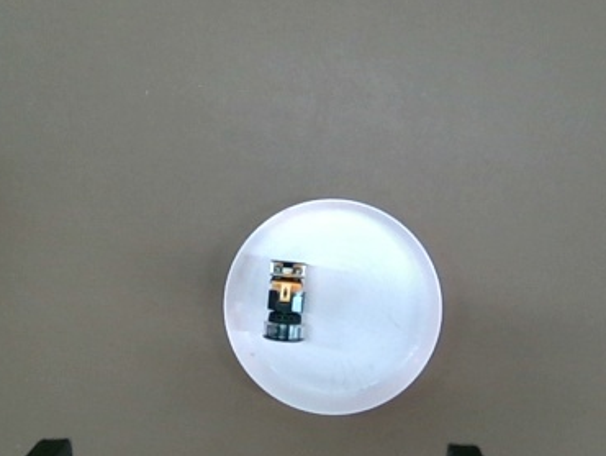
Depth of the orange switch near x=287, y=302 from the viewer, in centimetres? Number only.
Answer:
52.3
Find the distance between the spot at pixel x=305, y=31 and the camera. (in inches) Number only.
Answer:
21.4
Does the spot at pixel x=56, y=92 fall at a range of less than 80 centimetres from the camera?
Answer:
yes
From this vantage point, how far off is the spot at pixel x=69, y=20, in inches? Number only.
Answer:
22.1
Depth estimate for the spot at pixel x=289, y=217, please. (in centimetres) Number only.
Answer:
54.1
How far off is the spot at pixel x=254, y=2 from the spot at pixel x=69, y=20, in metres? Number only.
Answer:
0.167
